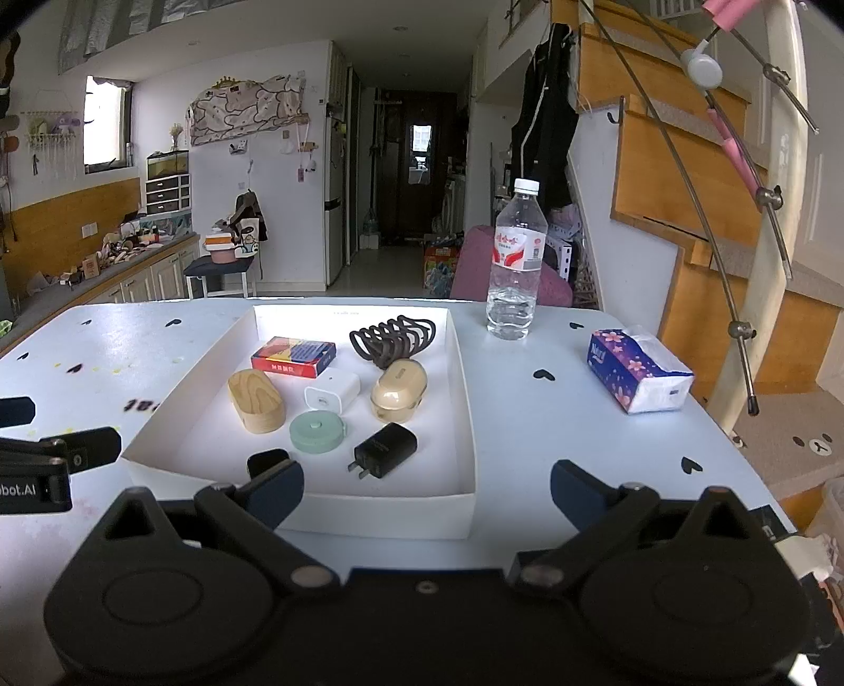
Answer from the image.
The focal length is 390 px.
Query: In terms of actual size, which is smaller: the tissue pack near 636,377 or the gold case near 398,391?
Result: The gold case.
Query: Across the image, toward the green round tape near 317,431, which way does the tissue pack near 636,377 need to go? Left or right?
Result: Left.
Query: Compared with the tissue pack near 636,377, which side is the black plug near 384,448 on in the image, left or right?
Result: Left.
